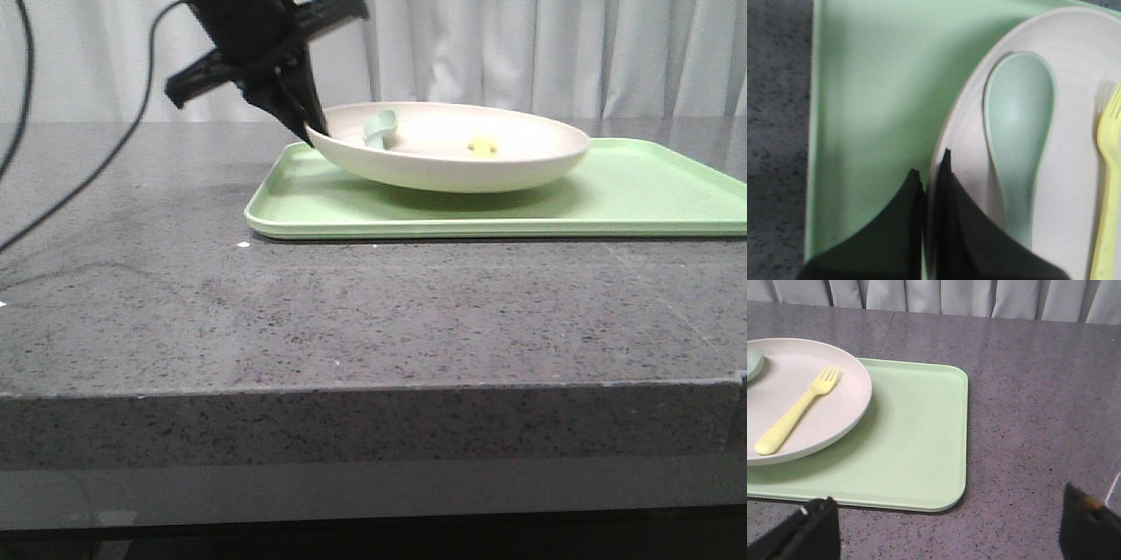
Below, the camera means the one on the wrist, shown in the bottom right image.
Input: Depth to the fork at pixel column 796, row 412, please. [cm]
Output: 44.9 cm
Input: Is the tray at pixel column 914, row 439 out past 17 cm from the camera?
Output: yes
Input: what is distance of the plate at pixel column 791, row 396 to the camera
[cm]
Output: 48.0 cm
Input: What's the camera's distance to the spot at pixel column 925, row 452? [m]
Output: 0.404 m
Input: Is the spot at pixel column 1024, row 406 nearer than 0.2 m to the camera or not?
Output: no
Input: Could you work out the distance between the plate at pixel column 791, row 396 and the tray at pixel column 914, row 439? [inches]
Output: 7.2 in
